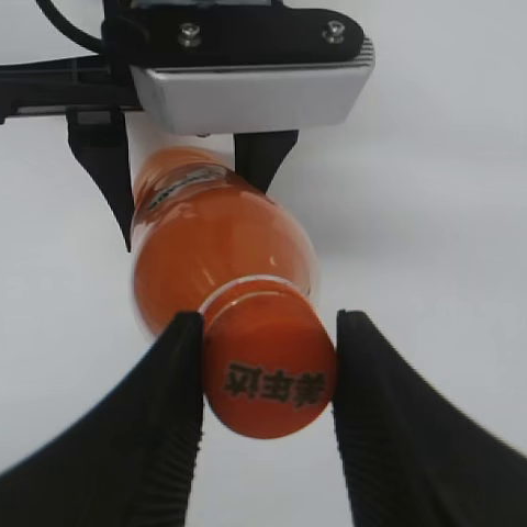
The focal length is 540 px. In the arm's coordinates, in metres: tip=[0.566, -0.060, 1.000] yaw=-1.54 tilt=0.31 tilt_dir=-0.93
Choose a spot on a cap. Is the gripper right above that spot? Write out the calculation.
Cap: at (266, 377)
Going straight down, the gripper lands at: (271, 356)
Gap right in the picture ≈ -0.005 m
Gap up in the picture ≈ 0.002 m
Picture right, in the arm's axes = (cos(yaw), sin(yaw)) = (cos(-1.54), sin(-1.54)) = (0.031, -1.000)
Picture up, in the arm's axes = (-sin(yaw), cos(yaw)) = (1.000, 0.031)
Move = gap right · picture right + gap up · picture up = -0.005 · (0.031, -1.000) + 0.002 · (1.000, 0.031) = (0.002, 0.005) m
Target = tip + move = (0.566, -0.060) + (0.002, 0.005) = (0.568, -0.055) m
Length of the move = √(0.002² + 0.005²) = 0.005 m
Lined up (within 0.02 m)? 0.005 < 0.02, so yes
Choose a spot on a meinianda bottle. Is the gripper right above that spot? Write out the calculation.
Meinianda bottle: at (211, 245)
Going straight down, the gripper lands at: (271, 356)
Gap right in the picture ≈ -0.008 m
Gap up in the picture ≈ 0.019 m
Picture right, in the arm's axes = (cos(yaw), sin(yaw)) = (cos(-1.54), sin(-1.54)) = (0.031, -1.000)
Picture up, in the arm's axes = (-sin(yaw), cos(yaw)) = (1.000, 0.031)
Move = gap right · picture right + gap up · picture up = -0.008 · (0.031, -1.000) + 0.019 · (1.000, 0.031) = (0.019, 0.009) m
Target = tip + move = (0.566, -0.060) + (0.019, 0.009) = (0.585, -0.051) m
Length of the move = √(0.019² + 0.009²) = 0.021 m
Lined up (within 0.02 m)? 0.021 ≥ 0.02, so no
